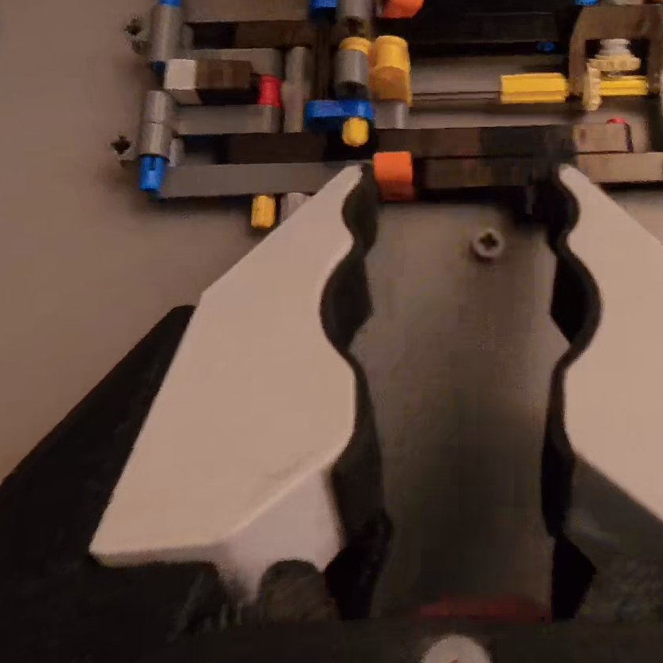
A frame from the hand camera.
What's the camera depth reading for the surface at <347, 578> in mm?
149 millimetres

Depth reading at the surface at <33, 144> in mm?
181 millimetres

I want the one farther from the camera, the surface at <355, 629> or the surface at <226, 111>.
the surface at <226, 111>

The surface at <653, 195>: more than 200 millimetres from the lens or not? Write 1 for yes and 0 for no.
0

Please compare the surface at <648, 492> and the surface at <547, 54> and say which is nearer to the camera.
the surface at <648, 492>

